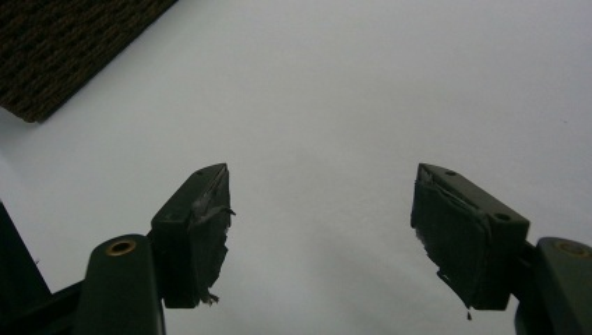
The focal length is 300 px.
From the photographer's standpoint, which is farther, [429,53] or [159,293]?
[429,53]

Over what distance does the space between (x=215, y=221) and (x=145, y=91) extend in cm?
24.1

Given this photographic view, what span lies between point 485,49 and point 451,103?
2.00 inches

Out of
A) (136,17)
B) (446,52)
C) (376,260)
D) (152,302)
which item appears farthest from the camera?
(136,17)

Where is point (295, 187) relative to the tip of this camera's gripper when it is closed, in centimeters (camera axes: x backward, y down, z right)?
(-8.1, 0.7, -0.9)

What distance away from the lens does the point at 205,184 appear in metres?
0.087

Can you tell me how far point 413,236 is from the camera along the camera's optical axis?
0.531ft

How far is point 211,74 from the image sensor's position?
0.874 ft

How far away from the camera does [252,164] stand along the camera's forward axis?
21.0 centimetres

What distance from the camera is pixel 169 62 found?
29.1 centimetres

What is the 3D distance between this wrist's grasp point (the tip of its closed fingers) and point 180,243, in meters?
0.057

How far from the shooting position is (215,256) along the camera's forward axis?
0.085 m

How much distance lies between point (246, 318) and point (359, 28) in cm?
22.6

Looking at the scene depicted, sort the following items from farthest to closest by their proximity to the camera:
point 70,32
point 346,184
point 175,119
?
point 70,32 > point 175,119 > point 346,184

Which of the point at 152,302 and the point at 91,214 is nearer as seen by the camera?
the point at 152,302

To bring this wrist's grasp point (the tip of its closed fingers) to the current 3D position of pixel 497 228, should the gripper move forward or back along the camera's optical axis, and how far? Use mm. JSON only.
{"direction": "back", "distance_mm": 47}

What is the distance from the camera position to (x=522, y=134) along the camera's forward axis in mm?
172

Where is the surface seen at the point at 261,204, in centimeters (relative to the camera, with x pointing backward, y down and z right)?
(-19.4, 2.4, -2.1)

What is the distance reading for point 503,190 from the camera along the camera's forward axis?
161 mm

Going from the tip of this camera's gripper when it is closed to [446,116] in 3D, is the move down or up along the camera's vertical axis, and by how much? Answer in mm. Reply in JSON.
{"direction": "up", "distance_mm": 38}

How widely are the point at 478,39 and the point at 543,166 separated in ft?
0.331

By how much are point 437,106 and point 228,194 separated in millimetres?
153

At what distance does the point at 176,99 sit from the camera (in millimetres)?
263

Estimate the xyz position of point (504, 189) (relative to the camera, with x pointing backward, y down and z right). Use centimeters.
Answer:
(-16.1, 1.2, 11.2)

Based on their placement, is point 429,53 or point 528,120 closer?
point 528,120

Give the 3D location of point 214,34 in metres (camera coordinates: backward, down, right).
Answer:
(-0.294, -0.129, -0.079)

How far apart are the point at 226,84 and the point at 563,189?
0.234 m
